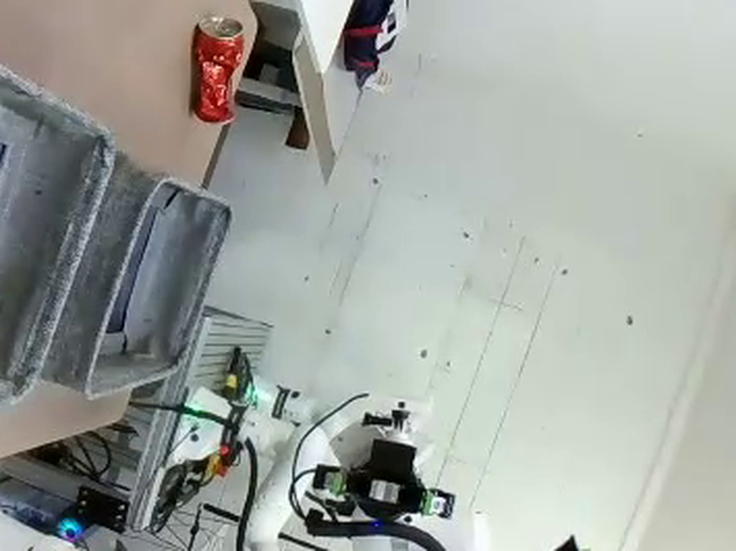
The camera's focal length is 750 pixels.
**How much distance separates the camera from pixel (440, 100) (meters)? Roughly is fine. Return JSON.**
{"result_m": 3.8}

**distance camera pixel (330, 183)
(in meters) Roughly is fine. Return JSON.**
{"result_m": 3.8}

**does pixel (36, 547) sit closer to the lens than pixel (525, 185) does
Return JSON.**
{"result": true}

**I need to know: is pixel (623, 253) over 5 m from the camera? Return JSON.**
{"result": false}

